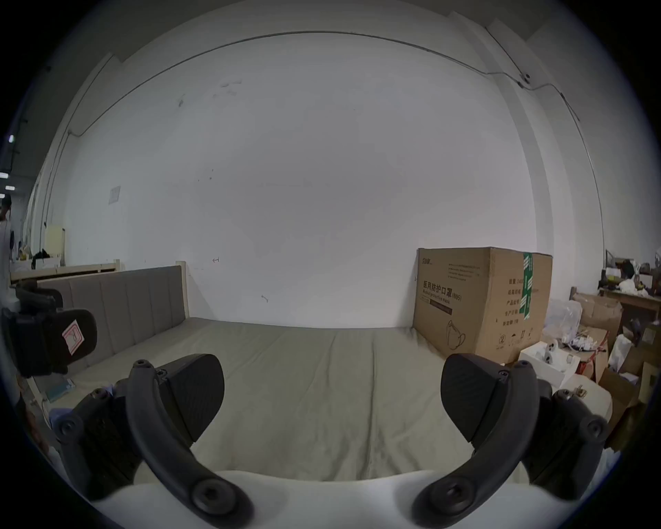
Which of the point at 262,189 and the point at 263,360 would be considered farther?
the point at 262,189

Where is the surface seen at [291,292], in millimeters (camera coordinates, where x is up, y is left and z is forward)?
(-164, 231, 1118)

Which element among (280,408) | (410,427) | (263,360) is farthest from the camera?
(263,360)

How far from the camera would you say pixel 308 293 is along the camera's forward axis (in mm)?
1122

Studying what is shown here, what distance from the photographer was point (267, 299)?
1.116 meters

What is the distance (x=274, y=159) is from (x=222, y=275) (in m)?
0.783

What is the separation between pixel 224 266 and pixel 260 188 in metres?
0.522

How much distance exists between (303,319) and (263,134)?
1.214 m

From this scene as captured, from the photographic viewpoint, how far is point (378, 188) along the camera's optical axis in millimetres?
1095

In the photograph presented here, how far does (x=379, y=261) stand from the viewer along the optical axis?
112.6 centimetres

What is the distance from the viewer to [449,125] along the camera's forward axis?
1.057m

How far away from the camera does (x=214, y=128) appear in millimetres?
1027

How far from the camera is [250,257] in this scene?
3.602ft

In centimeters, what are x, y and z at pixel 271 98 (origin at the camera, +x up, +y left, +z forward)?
(119.1, 42.4, 102.7)

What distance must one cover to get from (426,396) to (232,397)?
23.79 inches

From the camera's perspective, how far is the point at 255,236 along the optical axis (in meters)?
1.092

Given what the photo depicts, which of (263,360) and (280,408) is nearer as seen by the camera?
(280,408)

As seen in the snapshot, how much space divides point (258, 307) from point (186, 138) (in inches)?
55.18

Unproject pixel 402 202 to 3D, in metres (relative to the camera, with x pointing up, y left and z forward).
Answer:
(0.379, -0.439, 1.104)

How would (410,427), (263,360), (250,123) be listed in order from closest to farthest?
(410,427)
(263,360)
(250,123)

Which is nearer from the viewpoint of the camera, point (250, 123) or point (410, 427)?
point (410, 427)

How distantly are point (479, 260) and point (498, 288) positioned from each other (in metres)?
0.129

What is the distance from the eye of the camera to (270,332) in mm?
997
